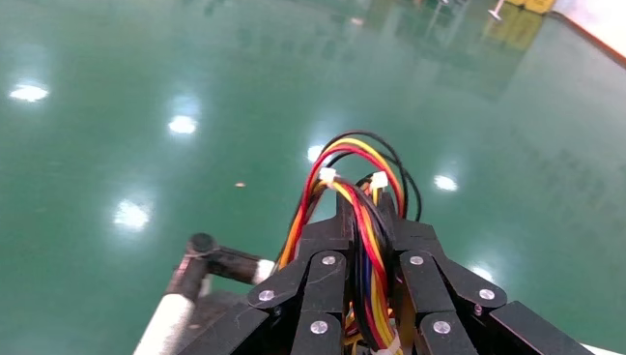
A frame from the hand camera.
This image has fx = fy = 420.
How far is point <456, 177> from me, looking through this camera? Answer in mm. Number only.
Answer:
2566
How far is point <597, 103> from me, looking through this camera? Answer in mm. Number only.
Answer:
4506
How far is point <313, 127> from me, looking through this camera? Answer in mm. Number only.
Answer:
2582
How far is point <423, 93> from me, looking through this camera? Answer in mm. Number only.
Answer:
3454
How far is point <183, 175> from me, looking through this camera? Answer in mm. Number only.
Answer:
1929
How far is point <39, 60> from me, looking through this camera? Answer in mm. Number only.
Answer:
2320
